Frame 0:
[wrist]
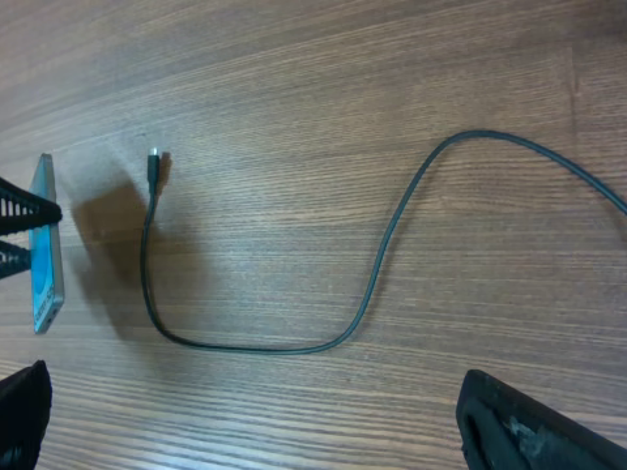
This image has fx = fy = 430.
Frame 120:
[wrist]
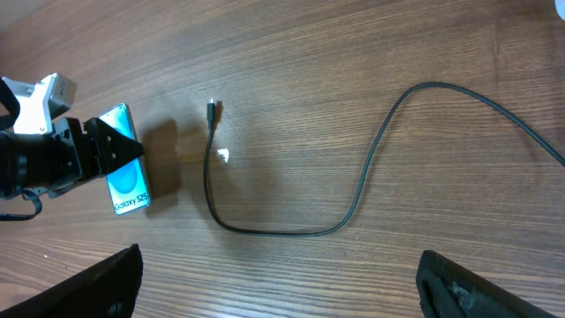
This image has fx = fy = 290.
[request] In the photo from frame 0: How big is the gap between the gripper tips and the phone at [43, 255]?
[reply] Around 29.1 cm to the phone at [43, 255].
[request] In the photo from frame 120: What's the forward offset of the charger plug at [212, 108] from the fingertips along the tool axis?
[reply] That'd be 30.4 cm.
